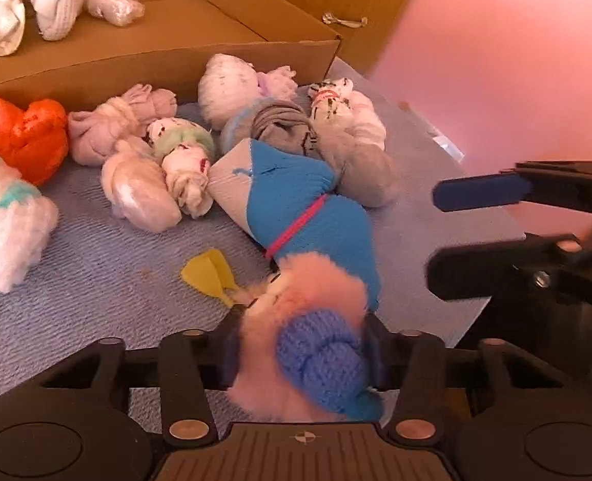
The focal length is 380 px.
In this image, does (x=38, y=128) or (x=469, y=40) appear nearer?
(x=38, y=128)

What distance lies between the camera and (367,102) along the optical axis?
280mm

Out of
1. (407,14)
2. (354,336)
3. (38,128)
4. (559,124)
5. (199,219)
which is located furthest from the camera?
(407,14)

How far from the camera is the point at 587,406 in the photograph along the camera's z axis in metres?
0.054

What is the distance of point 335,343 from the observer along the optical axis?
0.111 m

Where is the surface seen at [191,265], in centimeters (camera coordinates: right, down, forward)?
(-4.7, 1.2, 17.0)

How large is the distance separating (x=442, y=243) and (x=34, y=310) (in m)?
0.241

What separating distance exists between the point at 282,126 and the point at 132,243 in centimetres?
9.3

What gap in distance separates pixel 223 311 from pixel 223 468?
12.0 centimetres

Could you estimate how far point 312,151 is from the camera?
0.193m

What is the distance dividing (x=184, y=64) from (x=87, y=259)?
0.426 feet

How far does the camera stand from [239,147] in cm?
16.9

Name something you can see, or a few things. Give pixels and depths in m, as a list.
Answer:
- orange roll (21, 132): 0.139 m

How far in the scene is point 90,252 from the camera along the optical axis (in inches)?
6.33

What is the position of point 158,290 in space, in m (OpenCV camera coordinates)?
(-0.062, 0.023, 0.164)

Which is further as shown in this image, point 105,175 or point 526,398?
point 105,175

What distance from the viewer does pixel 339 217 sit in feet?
0.522

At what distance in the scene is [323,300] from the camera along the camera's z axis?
0.123m
